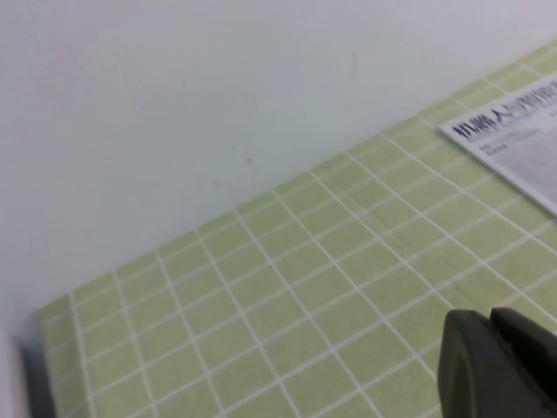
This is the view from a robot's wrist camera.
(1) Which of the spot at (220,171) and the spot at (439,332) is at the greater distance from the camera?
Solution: The spot at (220,171)
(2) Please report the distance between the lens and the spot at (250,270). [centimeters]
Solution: About 53.1 cm
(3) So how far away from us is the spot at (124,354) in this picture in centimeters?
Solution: About 48.7 cm
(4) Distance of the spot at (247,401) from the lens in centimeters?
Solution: About 41.4 cm
